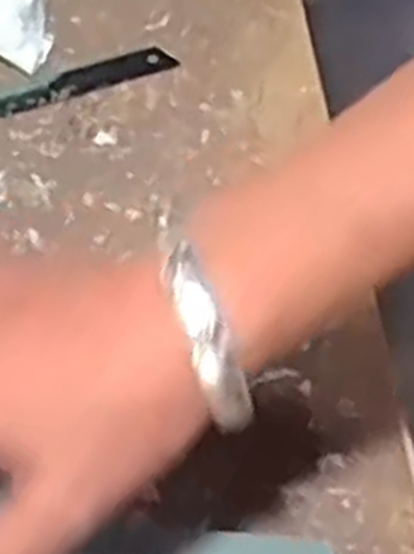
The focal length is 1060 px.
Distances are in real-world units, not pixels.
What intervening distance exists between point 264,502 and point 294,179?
0.502 ft

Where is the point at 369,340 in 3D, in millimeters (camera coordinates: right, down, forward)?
(69, 26, 458)

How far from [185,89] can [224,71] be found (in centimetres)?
2.3

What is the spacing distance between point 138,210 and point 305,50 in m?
0.130

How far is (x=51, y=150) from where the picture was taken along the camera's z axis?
1.656 ft

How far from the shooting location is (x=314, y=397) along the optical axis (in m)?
0.447

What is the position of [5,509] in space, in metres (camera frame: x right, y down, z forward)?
(-0.059, 0.067, 0.315)

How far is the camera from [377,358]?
1.501 feet

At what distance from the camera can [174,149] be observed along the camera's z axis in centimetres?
50.5

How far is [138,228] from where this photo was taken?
485 millimetres

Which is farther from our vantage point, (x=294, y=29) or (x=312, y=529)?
(x=294, y=29)

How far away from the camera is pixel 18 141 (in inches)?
19.96

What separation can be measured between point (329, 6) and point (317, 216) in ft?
5.255

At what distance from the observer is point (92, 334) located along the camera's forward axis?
1.003 feet

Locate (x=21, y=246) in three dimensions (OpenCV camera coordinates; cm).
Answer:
(-8.4, -1.4, 47.7)

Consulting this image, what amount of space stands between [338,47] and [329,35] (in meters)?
0.027

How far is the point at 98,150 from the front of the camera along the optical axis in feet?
1.656

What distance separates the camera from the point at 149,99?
0.519 metres

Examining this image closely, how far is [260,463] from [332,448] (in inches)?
1.20
